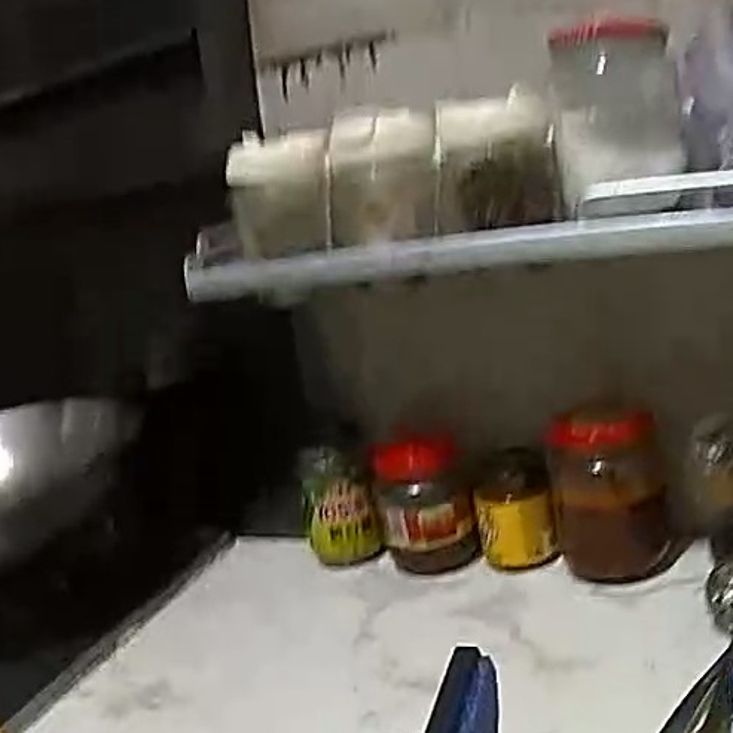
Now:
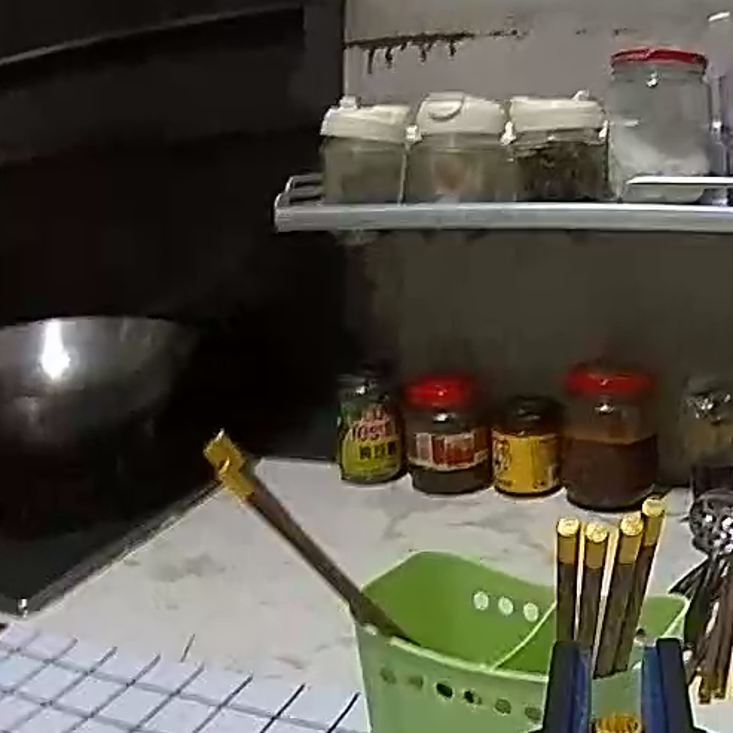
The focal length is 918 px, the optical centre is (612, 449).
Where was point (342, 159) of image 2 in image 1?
[254, 208]
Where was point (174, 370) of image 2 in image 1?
[120, 461]
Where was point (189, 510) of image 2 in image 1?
[149, 621]
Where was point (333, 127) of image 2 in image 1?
[239, 171]
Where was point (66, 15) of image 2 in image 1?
out of view
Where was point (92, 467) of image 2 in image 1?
[40, 583]
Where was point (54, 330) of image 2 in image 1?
out of view
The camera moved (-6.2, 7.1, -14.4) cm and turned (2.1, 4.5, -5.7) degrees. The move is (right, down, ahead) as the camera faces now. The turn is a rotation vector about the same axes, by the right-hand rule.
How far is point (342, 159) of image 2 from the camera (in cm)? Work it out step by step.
Match in image 1: (254, 208)
Lens distortion: too large to triangulate
Estimated depth: about 78.8 cm
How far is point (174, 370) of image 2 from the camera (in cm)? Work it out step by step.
Match in image 1: (120, 461)
Lens distortion: too large to triangulate
Estimated depth: about 84.2 cm
